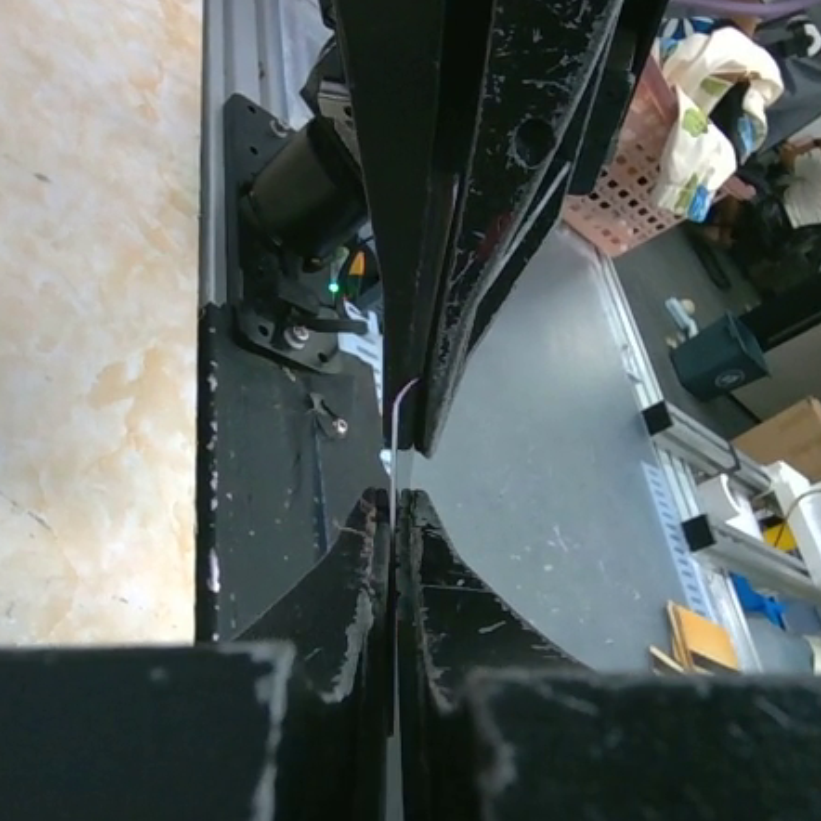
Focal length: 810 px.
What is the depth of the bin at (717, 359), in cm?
429.9
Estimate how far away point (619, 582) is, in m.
0.60
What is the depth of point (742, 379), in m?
4.22
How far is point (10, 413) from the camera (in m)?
0.30
